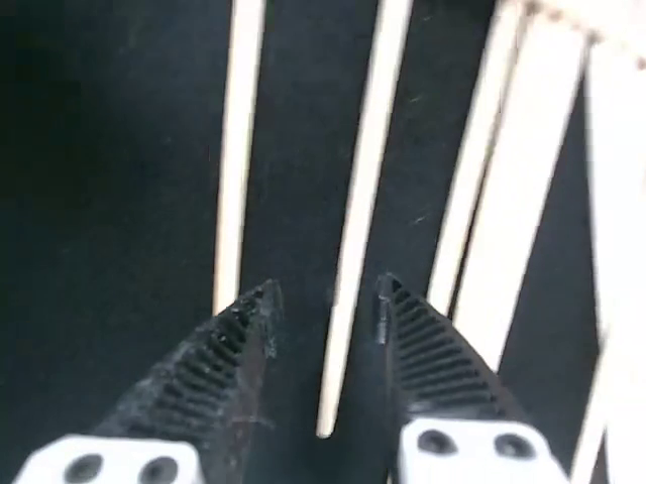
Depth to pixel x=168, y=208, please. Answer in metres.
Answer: 0.136 meters
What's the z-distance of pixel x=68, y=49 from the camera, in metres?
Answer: 0.130 meters
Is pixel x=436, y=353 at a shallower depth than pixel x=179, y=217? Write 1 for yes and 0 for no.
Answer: 1
